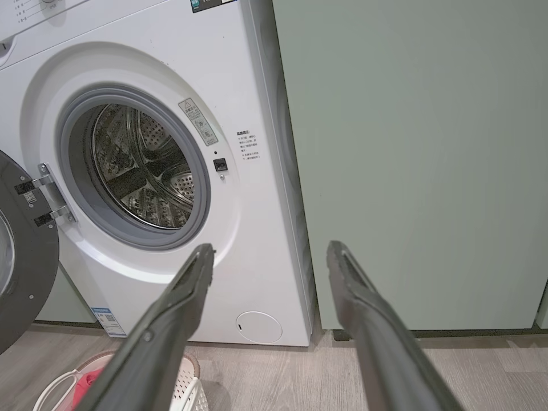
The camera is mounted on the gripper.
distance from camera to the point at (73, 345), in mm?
835 millimetres
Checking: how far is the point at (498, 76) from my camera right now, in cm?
36 centimetres
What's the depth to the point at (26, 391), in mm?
705 millimetres
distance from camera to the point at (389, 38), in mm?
363 millimetres
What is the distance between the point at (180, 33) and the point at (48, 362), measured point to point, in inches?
39 inches
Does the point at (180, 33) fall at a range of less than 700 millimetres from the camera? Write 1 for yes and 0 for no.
1
